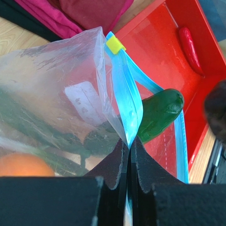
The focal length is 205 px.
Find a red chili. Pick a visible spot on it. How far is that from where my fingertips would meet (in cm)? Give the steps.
Where the fingertips would meet: at (129, 140), depth ≈ 14.9 cm
Red chili: at (190, 47), depth ≈ 56.6 cm
Ahead = object depth - fingertip depth = 56.6 - 14.9 = 41.7 cm
Right of the fingertips ≈ 16.6 cm
Down from the fingertips ≈ -20.7 cm
Total distance = sqrt(ahead^2 + right^2 + down^2) = sqrt(41.7^2 + 16.6^2 + (-20.7)^2) = 49.4 cm
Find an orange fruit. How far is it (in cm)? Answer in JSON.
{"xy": [14, 166], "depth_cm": 23.2}
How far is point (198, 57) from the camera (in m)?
0.588
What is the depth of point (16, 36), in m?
0.299
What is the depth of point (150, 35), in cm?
49.7
